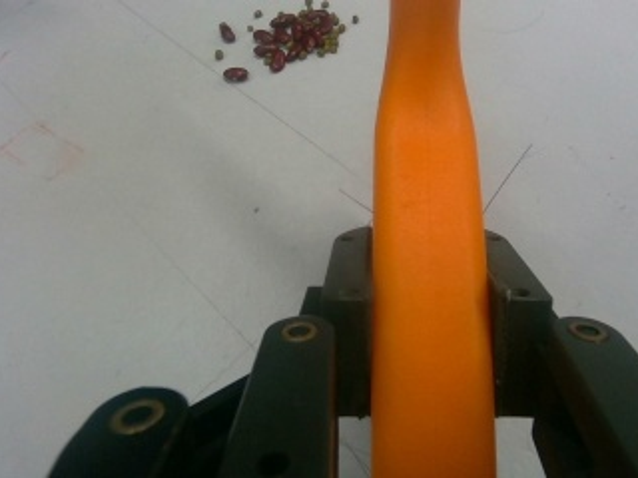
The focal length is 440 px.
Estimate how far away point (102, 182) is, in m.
0.224
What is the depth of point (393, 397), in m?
0.075
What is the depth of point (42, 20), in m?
0.290
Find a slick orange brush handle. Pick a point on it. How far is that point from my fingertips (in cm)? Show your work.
Where the fingertips would meet: at (412, 263), depth ≈ 11.2 cm
Slick orange brush handle: at (433, 375), depth ≈ 7.5 cm
Ahead = object depth − fingertip depth = 7.5 − 11.2 = -3.7 cm
Right of the fingertips ≈ 0.1 cm
Down from the fingertips ≈ 1.7 cm
Total distance = √(ahead² + right² + down²) = √((-3.7)² + 0.1² + 1.7²) = 4.1 cm
